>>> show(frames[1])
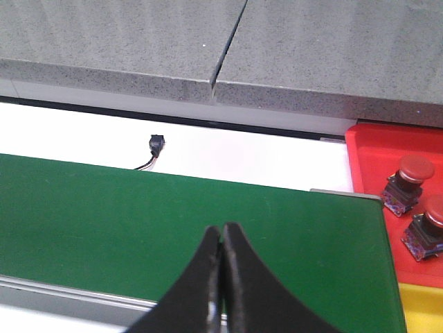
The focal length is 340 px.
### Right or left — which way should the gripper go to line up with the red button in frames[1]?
right

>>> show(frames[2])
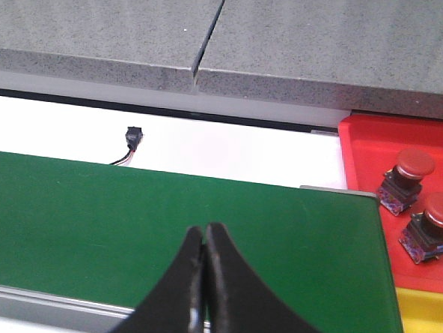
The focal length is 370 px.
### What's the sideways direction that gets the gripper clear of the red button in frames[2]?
left

